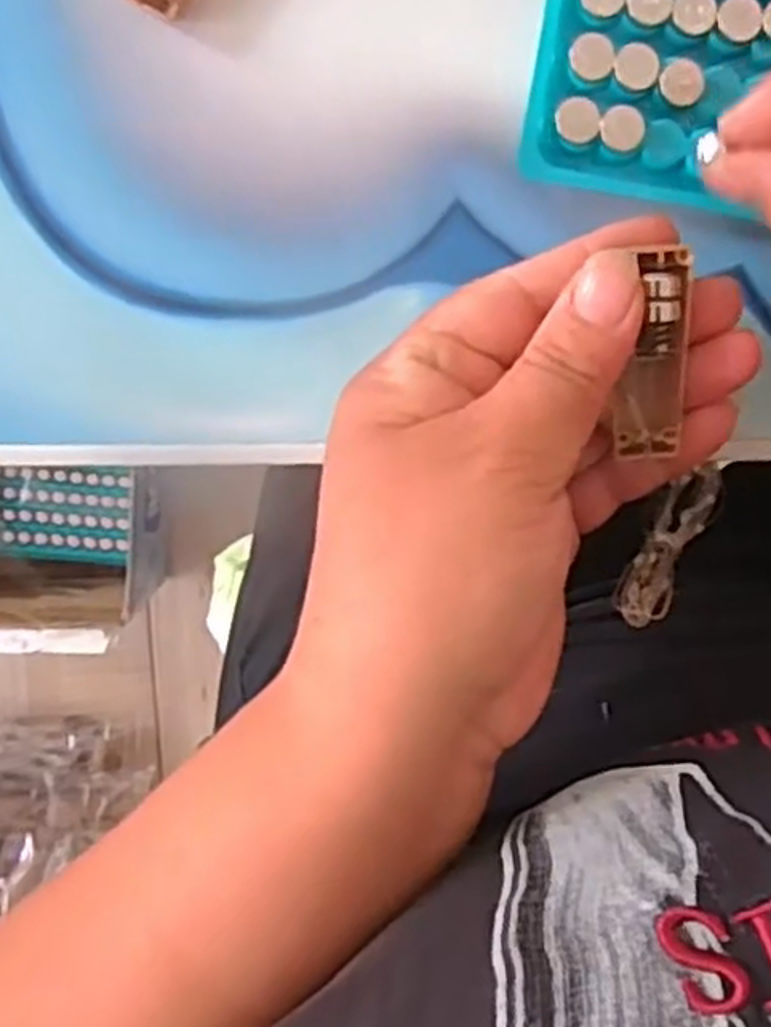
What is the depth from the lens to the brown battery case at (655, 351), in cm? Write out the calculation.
Opposite edges: (655, 246), (643, 459)
Real size parallel to the image plane ≈ 5.0 cm
Size in pixels = √((655 − 643)² + (459 − 246)²) = 213 px
Focal length ≈ 1000 px
Depth = focal length × real size / size in pixels = 1000 × 5.0 / 213 = 23.5 cm
